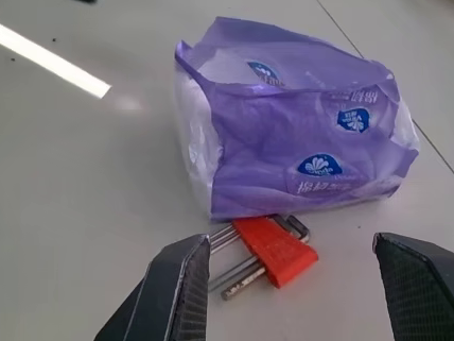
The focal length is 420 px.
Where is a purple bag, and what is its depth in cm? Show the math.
Location: (296, 124)
Endpoints: (178, 123), (401, 100)
Size in the image = sqrt((401 - 178)^2 + (123 - 100)^2) = 224 px
True size: about 13.3 cm
Distance from the camera = focal length * true size / size in the image = 420 * 13.3 / 224 = 24.9 cm
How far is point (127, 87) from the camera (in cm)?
29.3
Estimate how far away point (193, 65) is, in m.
0.224
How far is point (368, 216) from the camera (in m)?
0.261
